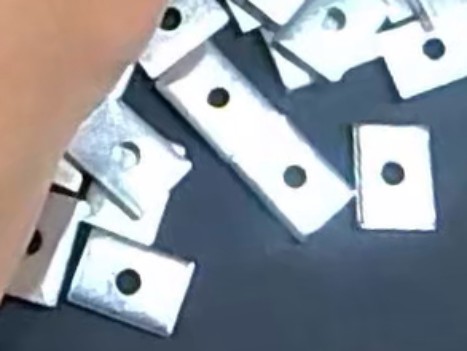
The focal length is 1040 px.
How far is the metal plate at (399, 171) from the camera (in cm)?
26.8
